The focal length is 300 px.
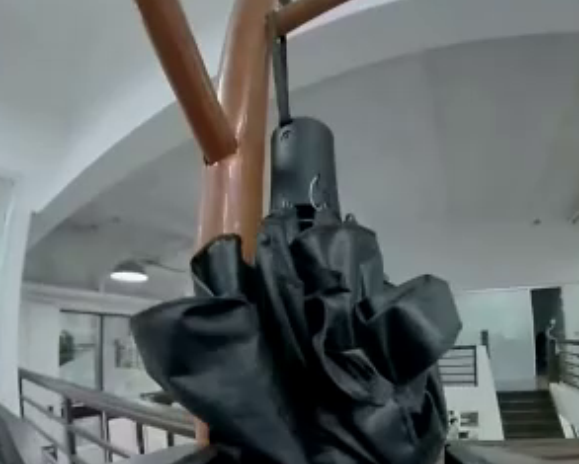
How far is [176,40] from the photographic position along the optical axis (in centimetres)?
11.7

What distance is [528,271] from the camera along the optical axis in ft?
14.445

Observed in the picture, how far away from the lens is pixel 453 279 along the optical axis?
4847 mm

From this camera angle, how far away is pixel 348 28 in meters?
1.020

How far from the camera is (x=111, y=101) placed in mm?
1774

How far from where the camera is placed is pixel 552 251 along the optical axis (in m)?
4.299

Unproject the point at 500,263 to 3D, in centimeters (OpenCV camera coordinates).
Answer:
(379.1, 43.2, 460.3)

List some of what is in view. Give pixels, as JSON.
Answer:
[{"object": "wooden coat stand", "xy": [246, 48]}, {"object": "black folded umbrella", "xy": [323, 443]}]

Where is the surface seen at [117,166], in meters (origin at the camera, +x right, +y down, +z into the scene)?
(-1.056, -0.429, 1.776)

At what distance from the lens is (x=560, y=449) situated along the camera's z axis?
33.3 centimetres

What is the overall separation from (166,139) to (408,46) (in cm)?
123.1

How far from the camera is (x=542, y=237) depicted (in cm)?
441.6

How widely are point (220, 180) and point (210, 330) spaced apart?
0.259ft
